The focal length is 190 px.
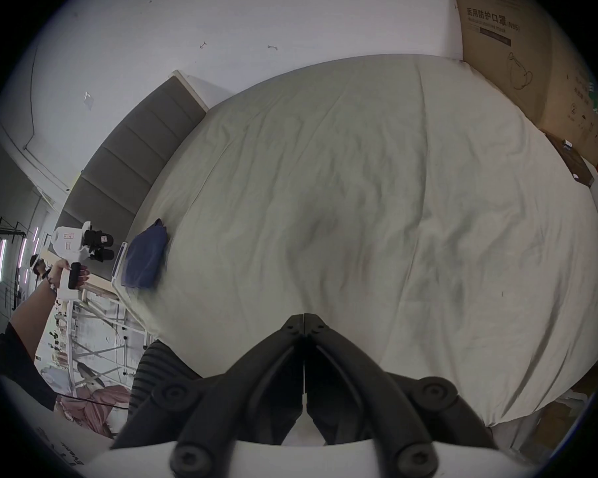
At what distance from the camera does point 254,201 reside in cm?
32.2

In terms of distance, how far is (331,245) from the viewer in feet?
0.767

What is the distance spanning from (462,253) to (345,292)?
0.495 ft

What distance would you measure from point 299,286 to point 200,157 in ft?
1.885

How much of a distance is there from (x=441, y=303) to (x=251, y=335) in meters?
0.233

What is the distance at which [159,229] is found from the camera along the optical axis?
15.30 inches

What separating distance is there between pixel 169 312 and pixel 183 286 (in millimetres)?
71

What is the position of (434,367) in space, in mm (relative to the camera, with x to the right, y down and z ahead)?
(141, 134, 131)

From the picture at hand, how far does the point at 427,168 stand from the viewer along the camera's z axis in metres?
0.224

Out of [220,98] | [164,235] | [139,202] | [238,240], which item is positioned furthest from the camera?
[220,98]

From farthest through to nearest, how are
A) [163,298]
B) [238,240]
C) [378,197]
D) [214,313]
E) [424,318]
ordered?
[163,298] > [238,240] > [214,313] > [378,197] > [424,318]

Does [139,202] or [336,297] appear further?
[139,202]

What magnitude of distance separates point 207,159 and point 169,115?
25.54 inches

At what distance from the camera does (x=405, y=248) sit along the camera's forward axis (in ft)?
0.644

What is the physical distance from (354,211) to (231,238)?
0.659 feet

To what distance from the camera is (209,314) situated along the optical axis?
0.261 m

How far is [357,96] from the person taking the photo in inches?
14.53

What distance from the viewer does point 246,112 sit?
0.571 metres

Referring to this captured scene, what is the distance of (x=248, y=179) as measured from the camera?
1.180ft

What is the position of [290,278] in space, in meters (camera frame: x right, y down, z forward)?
(-0.011, 0.051, 0.235)

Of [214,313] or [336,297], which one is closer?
[336,297]

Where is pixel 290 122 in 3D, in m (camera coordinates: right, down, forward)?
(-0.021, -0.287, 0.406)

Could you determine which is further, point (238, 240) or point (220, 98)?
point (220, 98)
